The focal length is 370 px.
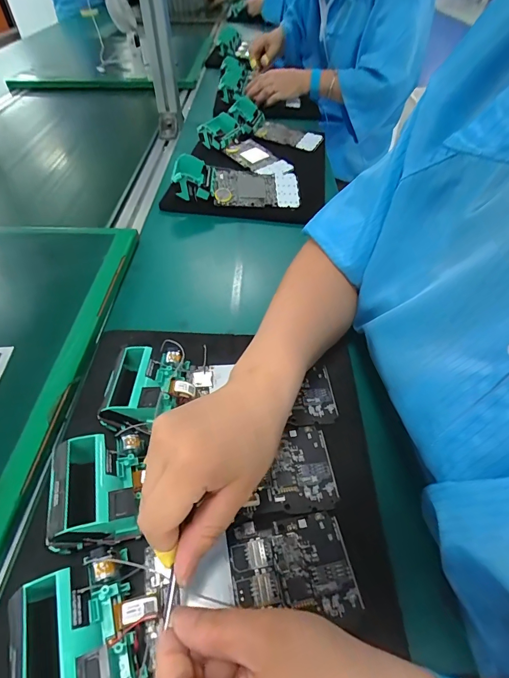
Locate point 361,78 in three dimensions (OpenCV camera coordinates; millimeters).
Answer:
(219, -531, 747)

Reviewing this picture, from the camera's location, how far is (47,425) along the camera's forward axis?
11.86 inches

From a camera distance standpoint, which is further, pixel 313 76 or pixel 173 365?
pixel 313 76

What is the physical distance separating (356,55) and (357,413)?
2.573 feet

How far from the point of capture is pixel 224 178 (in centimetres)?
54.7

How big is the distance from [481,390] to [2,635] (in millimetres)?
314

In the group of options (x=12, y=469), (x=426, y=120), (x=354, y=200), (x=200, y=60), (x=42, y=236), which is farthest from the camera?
(x=200, y=60)

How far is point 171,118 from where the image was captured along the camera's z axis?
2.333ft

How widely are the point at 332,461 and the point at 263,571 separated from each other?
92 millimetres

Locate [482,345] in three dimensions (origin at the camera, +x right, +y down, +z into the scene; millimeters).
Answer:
(122, 3, 198)

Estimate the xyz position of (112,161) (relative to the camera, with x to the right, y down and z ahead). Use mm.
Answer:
(-416, -519, 1075)

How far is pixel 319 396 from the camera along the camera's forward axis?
1.068 feet

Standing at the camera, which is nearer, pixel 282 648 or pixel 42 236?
pixel 282 648

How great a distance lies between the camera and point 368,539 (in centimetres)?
25.4

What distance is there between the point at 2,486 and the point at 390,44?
91.0 centimetres

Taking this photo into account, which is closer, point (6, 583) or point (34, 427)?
point (6, 583)

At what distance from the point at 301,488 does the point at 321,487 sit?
0.01 metres

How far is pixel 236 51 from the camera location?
3.292ft

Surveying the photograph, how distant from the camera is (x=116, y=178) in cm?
115.4

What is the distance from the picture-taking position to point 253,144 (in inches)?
26.00

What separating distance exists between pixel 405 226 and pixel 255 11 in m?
1.37

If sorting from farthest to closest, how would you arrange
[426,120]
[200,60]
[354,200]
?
[200,60], [354,200], [426,120]

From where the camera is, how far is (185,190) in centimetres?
52.2
